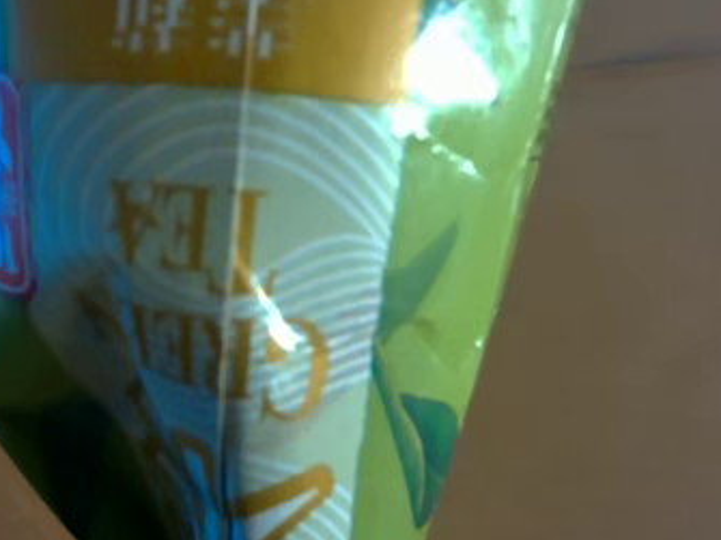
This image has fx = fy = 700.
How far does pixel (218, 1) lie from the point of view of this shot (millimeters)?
47 mm, roughly.

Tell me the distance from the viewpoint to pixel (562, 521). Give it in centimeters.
About 32.8 cm from the camera.

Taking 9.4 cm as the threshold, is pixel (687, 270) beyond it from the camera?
yes

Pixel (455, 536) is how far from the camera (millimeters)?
I'd estimate 348 mm.

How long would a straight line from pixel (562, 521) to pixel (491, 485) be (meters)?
I'd say 0.040 m.

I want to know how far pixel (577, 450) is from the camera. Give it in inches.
Approximately 11.5 in.

